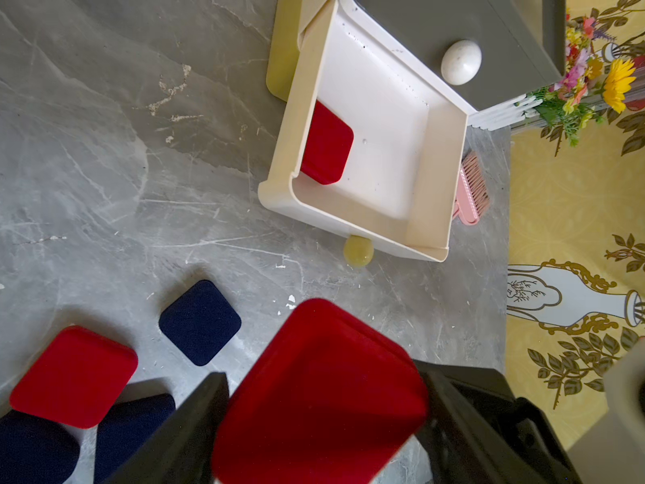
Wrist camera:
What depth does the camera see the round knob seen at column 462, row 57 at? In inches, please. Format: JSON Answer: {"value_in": 8.1}
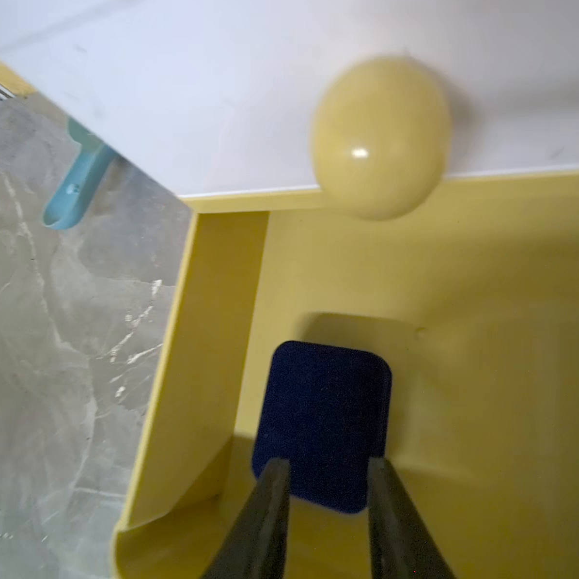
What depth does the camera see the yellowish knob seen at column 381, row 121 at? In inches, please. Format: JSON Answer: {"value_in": 2.2}
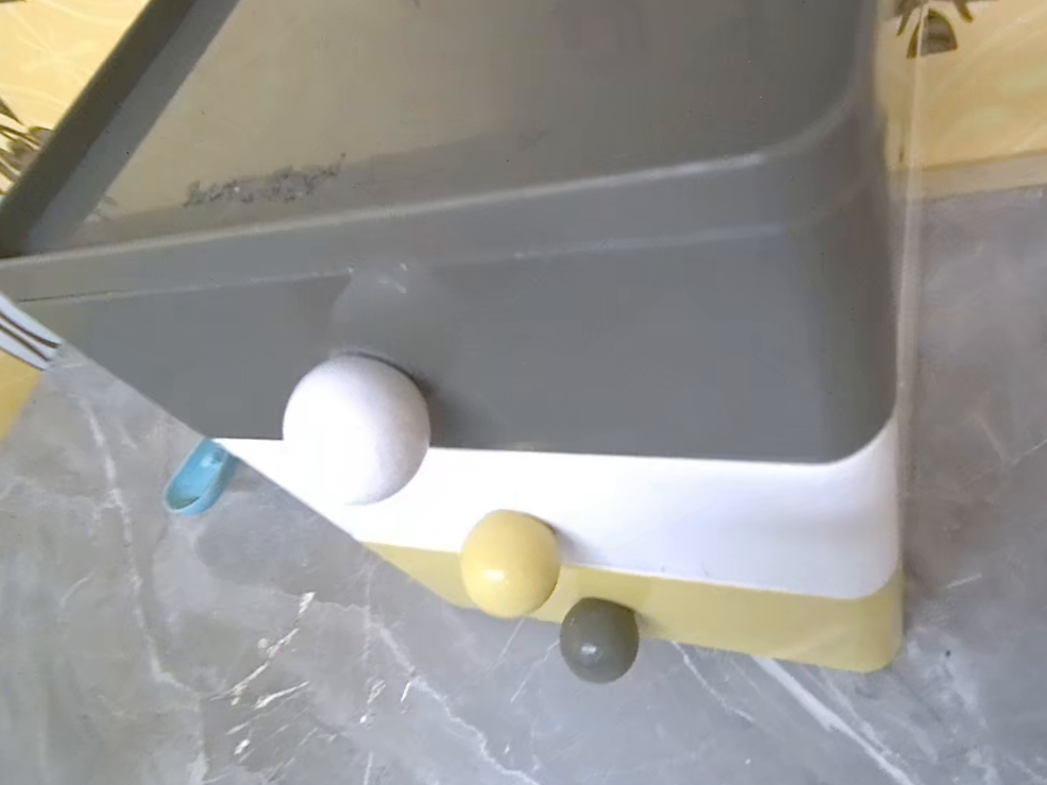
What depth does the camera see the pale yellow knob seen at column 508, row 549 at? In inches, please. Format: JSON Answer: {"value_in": 7.8}
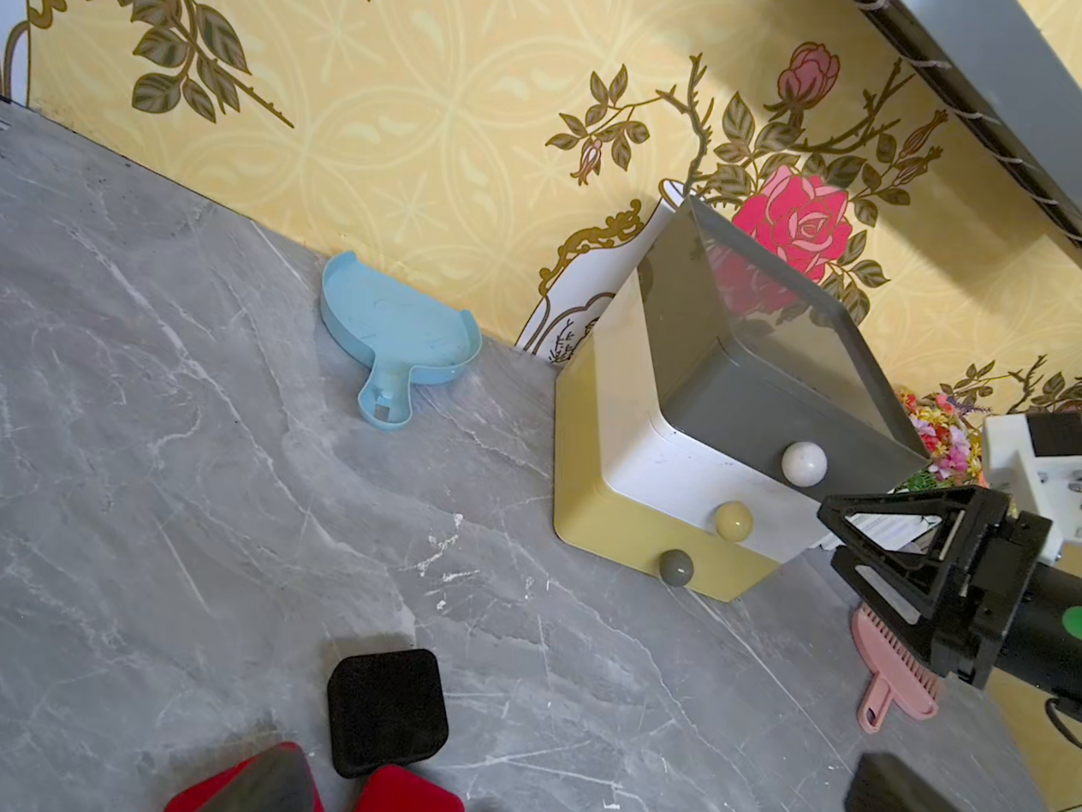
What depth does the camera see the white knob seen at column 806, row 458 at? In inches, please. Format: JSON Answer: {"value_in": 15.2}
